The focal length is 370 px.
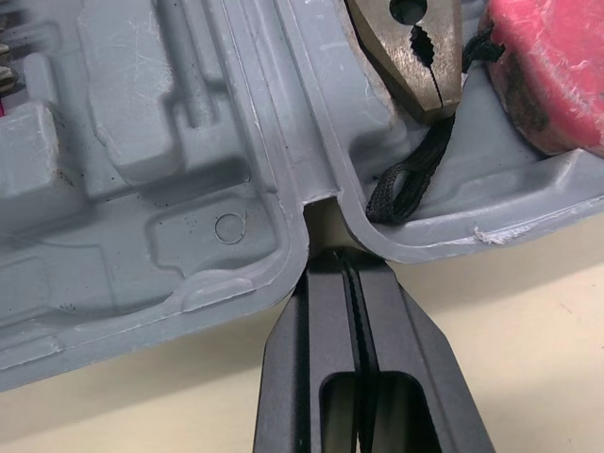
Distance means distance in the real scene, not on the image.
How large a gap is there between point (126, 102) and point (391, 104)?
0.071 m

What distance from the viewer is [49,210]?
0.335ft

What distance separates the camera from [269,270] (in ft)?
0.290

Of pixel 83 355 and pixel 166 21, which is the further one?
pixel 166 21

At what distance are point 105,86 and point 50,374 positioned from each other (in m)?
0.074

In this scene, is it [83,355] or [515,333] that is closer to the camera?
[83,355]

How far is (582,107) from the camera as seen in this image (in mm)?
94

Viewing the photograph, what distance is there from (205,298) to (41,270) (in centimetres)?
5.6

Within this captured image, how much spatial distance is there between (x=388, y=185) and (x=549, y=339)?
0.065 meters

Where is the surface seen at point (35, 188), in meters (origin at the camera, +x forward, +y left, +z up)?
(0.097, 0.072, 0.010)

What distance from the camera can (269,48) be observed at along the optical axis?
98 millimetres

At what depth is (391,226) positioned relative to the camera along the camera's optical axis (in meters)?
0.093

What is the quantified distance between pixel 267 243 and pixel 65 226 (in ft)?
0.195

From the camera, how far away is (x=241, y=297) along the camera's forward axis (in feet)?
0.289

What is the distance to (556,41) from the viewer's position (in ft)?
0.322

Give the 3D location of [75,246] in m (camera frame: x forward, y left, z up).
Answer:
(0.107, 0.067, -0.006)

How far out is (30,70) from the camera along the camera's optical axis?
10.8cm

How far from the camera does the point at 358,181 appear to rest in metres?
0.094

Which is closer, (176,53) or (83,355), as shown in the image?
(83,355)

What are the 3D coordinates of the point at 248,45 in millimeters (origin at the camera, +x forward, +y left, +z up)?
(98, 16, 48)
